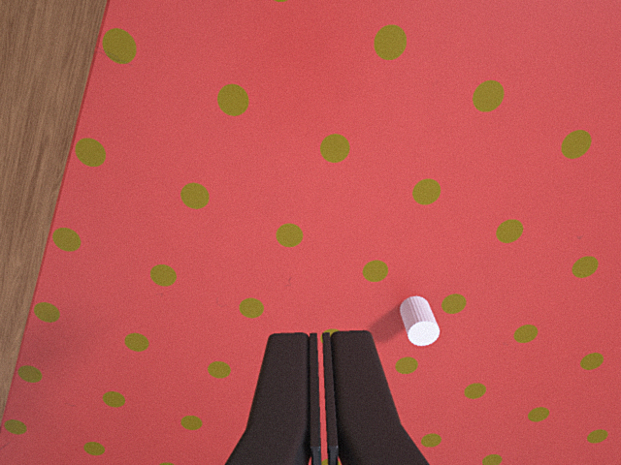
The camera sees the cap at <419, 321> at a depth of 10.3 inches.
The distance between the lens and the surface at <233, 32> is 8.3 inches.
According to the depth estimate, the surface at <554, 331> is 11.7 inches from the camera.
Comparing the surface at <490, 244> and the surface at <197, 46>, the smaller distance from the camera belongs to the surface at <197, 46>.
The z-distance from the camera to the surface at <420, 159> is 9.5 inches.
